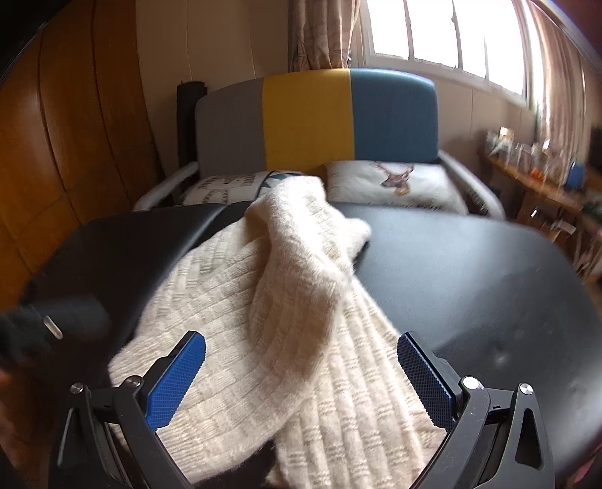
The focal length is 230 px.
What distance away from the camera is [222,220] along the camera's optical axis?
1.482 feet

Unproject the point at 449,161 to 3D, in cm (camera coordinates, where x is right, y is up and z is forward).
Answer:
(55.3, 37.1, 67.1)

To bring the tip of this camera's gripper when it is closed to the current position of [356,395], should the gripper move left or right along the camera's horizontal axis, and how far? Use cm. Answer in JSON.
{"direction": "right", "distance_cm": 4.6}

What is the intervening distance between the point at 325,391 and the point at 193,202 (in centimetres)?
77.2

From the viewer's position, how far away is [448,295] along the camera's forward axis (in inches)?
9.37

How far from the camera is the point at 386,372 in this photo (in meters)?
0.178

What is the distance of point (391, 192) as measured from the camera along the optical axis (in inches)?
25.69

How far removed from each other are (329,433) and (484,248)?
0.350 meters

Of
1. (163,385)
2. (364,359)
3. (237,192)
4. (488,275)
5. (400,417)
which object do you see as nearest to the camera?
(163,385)

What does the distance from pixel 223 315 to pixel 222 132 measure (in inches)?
35.07

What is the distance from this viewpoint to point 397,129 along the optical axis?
74.0 centimetres

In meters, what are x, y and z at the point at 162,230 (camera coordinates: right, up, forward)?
(-0.323, 0.074, 0.474)

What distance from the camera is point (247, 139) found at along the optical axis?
84.1cm

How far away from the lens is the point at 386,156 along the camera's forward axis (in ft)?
2.638

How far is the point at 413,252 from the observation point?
0.295 metres

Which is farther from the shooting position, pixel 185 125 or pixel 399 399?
pixel 185 125

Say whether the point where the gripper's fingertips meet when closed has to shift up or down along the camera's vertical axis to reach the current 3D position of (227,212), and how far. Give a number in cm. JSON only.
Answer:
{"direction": "up", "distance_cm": 14.3}

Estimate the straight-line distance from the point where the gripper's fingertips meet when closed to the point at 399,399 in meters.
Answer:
0.116

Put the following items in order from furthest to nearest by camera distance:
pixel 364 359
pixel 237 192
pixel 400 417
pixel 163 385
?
1. pixel 237 192
2. pixel 364 359
3. pixel 400 417
4. pixel 163 385

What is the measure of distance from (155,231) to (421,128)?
98.2 centimetres

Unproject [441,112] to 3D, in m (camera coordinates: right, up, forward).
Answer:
(0.726, 0.764, 0.834)

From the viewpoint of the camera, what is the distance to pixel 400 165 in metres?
0.696

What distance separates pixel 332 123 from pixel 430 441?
934 mm

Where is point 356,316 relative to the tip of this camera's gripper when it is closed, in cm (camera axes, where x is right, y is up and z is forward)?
(5.7, -1.9, 10.0)

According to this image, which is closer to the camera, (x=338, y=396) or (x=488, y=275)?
(x=338, y=396)

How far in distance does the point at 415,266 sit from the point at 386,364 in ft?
0.478

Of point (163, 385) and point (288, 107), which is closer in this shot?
point (163, 385)
